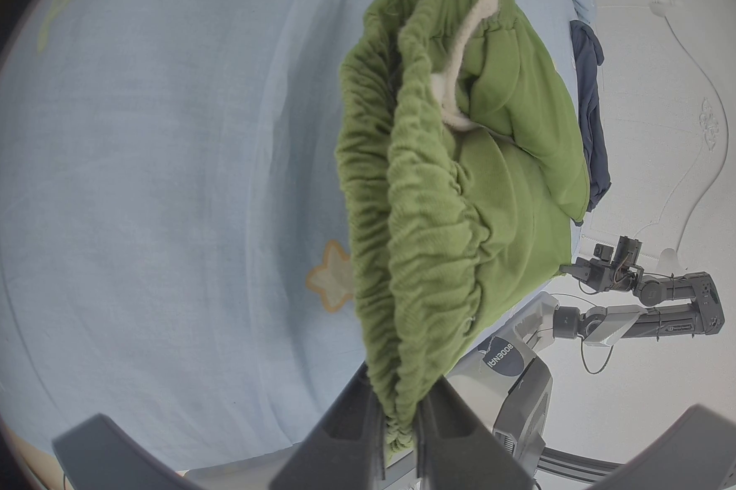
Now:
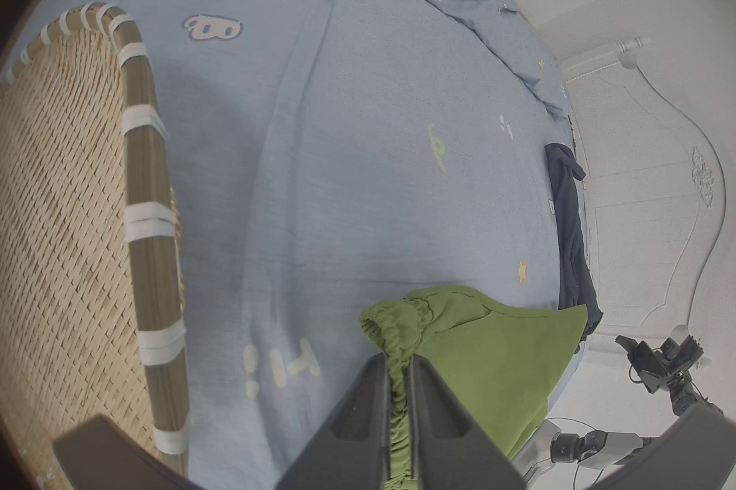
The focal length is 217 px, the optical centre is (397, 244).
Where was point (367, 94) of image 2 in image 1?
out of view
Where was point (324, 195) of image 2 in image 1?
out of view
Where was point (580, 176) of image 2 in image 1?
[599, 57]
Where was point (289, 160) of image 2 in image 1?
out of view
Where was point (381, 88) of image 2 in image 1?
out of view
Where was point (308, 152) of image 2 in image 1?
out of view
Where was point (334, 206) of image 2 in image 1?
out of view
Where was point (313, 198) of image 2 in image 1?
out of view
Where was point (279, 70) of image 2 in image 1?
out of view
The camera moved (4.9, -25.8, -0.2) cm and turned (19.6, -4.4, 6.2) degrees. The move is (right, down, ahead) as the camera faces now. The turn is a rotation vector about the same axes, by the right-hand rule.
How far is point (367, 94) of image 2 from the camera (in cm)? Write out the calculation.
Match in image 1: out of view, so can't triangulate
Depth: about 16.3 cm
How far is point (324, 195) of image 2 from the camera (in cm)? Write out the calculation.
Match in image 1: out of view, so can't triangulate
Depth: about 13.9 cm
